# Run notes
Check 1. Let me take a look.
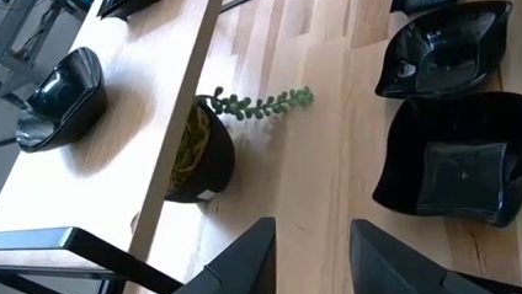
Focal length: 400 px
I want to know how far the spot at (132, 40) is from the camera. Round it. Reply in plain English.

34 centimeters or so.

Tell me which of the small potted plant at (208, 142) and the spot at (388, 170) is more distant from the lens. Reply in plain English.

My answer is the small potted plant at (208, 142).

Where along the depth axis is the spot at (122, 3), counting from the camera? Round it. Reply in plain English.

I'd estimate 35 centimeters.

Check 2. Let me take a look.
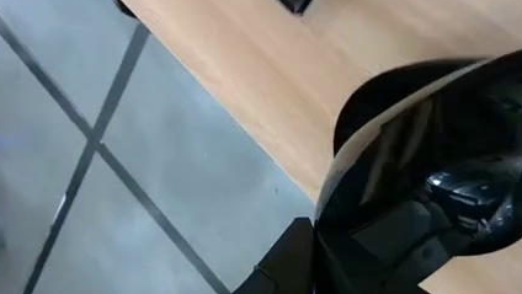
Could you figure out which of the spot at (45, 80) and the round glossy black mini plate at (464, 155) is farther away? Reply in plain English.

It's the spot at (45, 80).

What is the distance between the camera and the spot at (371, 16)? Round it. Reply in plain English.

It's about 18 centimeters away.

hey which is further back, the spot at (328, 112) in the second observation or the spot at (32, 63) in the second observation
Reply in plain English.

The spot at (32, 63) in the second observation lies farther out.

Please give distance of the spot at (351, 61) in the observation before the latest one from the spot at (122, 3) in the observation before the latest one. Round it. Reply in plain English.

Approximately 21 centimeters.

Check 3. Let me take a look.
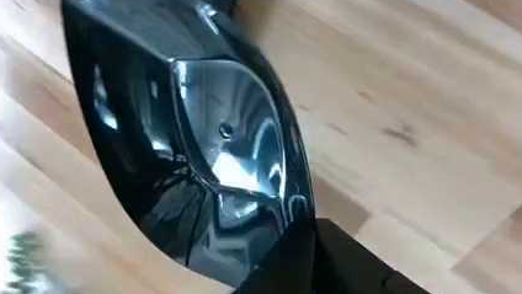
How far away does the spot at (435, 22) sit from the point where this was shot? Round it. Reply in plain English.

Around 13 centimeters.

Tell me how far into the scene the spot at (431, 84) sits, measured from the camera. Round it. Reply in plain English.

14 centimeters or so.

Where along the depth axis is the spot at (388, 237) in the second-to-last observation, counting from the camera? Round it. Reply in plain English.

About 11 centimeters.

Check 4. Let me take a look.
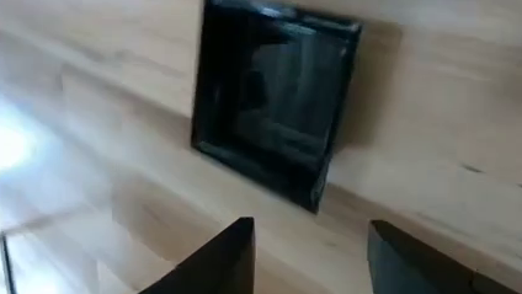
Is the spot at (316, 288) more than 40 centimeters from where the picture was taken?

no

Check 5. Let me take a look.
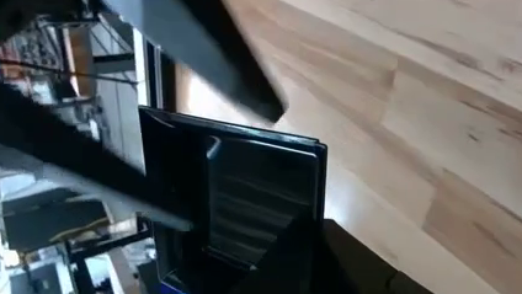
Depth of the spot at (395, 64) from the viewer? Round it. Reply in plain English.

The spot at (395, 64) sits about 22 centimeters away.

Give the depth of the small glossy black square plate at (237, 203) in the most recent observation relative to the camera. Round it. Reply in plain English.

Its depth is about 12 centimeters.

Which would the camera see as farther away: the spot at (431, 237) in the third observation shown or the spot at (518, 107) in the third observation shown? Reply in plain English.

The spot at (431, 237) in the third observation shown lies farther out.

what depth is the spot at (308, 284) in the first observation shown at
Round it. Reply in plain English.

The depth is 30 centimeters.

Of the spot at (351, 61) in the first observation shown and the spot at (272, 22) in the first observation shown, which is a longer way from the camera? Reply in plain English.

The spot at (272, 22) in the first observation shown is the farther one.

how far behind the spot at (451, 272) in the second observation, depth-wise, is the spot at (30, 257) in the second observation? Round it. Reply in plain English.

Estimated 224 centimeters.

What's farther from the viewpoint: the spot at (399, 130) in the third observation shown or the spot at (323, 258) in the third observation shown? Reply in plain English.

The spot at (399, 130) in the third observation shown, by depth.

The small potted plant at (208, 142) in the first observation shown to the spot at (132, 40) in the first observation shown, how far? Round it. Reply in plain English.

I get 11 centimeters.

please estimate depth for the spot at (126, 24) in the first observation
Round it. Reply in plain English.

Roughly 37 centimeters from the viewpoint.

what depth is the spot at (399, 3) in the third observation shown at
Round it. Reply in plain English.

It's about 14 centimeters away.

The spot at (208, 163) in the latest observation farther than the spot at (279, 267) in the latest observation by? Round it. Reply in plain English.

Estimated 5 centimeters.

